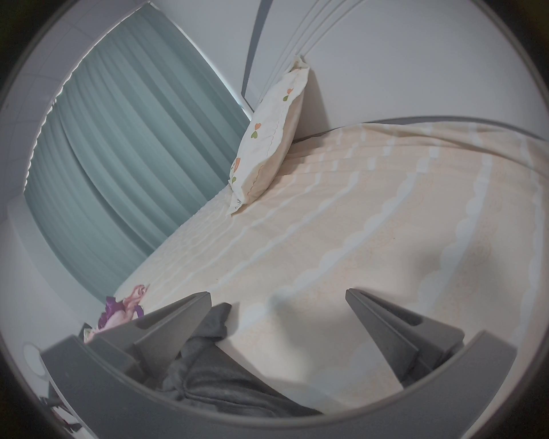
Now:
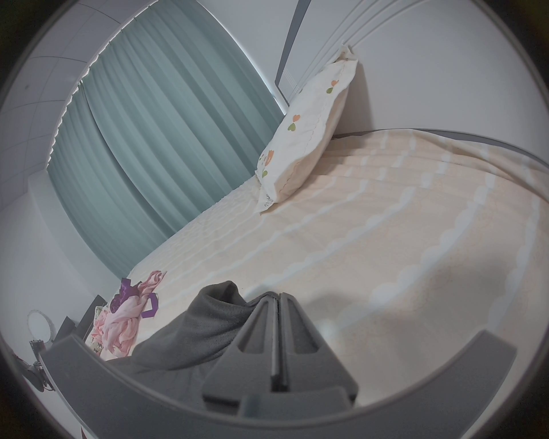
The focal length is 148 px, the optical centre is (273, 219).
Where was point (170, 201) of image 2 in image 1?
[147, 217]
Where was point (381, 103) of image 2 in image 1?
[334, 104]
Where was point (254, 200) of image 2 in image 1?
[226, 205]
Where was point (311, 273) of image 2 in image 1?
[272, 254]
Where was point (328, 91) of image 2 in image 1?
[285, 99]
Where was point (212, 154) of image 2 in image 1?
[186, 167]
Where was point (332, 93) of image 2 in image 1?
[288, 100]
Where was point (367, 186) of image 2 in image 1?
[321, 178]
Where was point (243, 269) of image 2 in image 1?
[217, 264]
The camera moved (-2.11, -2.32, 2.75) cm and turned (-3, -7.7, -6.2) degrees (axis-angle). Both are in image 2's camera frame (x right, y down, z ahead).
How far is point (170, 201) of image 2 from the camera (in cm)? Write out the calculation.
In image 1: (147, 217)
Lens distortion: too large to triangulate
Estimated depth ≈ 127.1 cm
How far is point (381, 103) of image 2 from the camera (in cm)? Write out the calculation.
In image 1: (334, 104)
Lens distortion: too large to triangulate
Estimated depth ≈ 23.1 cm
